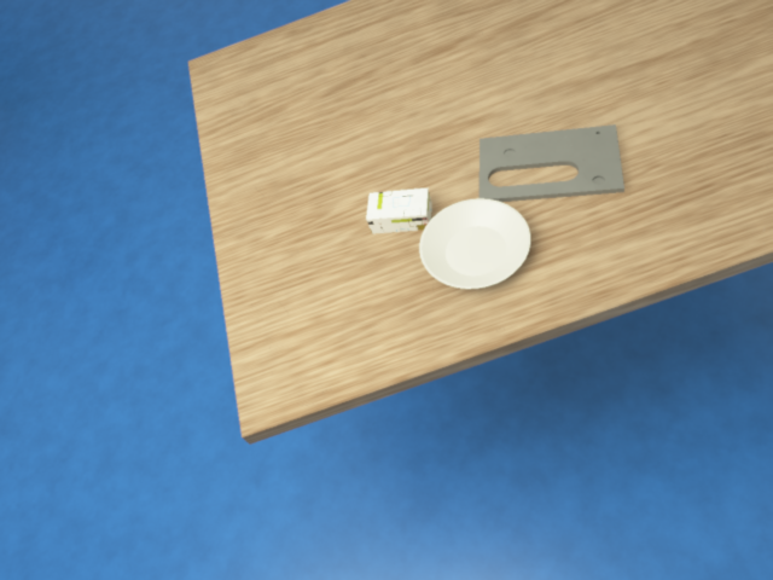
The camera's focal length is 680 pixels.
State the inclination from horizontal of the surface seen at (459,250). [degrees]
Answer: 0
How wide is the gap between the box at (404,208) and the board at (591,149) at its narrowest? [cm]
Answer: 7.1
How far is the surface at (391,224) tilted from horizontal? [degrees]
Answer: 90
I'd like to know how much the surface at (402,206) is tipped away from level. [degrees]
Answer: 0
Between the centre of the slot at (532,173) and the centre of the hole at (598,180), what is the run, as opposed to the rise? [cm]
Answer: 9.4
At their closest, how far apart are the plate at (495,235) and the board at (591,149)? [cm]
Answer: 1.9
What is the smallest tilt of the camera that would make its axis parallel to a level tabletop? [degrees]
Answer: 55
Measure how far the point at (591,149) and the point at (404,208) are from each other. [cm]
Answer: 28.9
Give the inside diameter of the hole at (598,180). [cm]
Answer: 1.7
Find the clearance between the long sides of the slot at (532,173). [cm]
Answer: 3.8
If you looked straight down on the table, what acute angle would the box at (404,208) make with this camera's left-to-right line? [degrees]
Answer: 5
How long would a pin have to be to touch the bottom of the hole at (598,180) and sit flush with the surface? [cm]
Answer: 0.4
